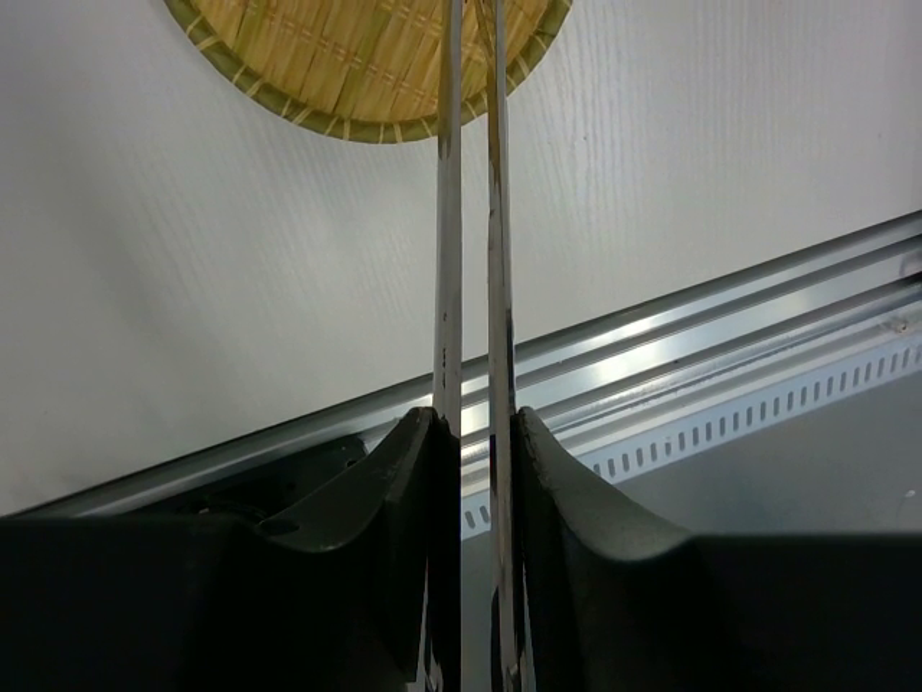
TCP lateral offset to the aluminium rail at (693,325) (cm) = 14.4 to the right
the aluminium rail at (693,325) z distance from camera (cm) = 36.4
